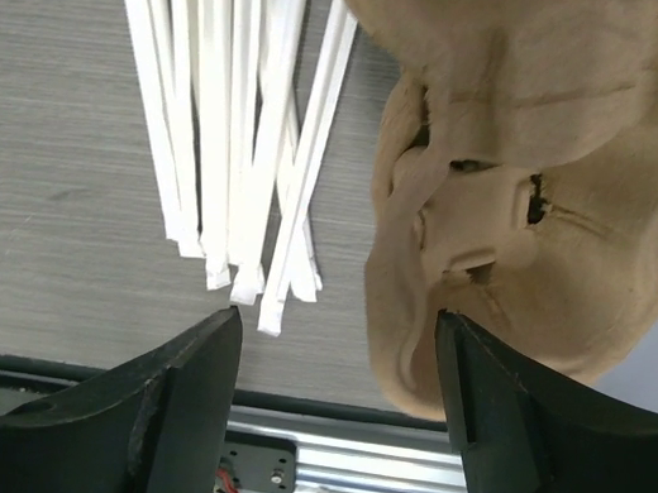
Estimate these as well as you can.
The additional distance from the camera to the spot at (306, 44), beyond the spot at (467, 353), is 10 cm.
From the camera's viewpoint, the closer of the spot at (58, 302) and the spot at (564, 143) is the spot at (564, 143).
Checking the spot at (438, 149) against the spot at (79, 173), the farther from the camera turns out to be the spot at (79, 173).
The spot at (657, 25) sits 12 cm from the camera.
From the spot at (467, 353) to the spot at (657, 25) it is 9 cm.
